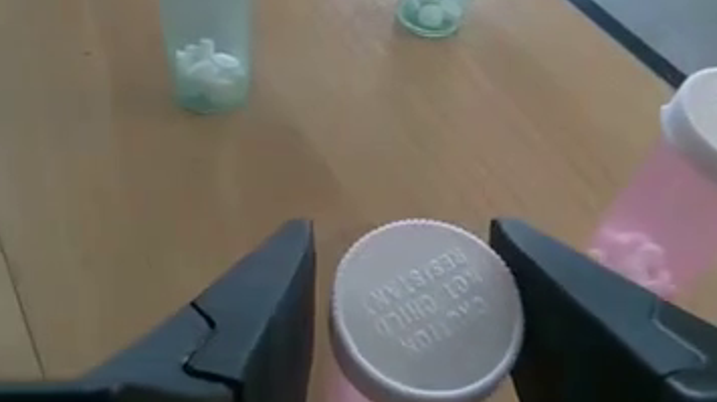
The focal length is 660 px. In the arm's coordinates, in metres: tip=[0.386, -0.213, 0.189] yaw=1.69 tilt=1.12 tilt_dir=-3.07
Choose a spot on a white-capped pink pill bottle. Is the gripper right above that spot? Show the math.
White-capped pink pill bottle: pixel (413, 344)
Going straight down, the gripper lands at: (376, 367)
Offset right in the picture ≈ -0.004 m
Offset up in the picture ≈ -0.025 m (as if seen from straight overhead; perspective puts the point's pixel above the landing spot)
Picture right, in the arm's axes = (cos(yaw), sin(yaw)) = (cos(1.69), sin(1.69)) = (-0.119, 0.993)
Picture up, in the arm's axes = (-sin(yaw), cos(yaw)) = (-0.993, -0.119)
Move = offset right × picture right + offset up × picture up = -0.004 × (-0.119, 0.993) + (-0.025) × (-0.993, -0.119) = (0.025, -0.001) m
New position = tip + move = (0.386, -0.213) + (0.025, -0.001) = (0.411, -0.214) m
Distance to move = √(0.025² + (-0.001)²) = 0.025 m
Lined up (within 0.02 m)? 0.025 ≥ 0.02, so no
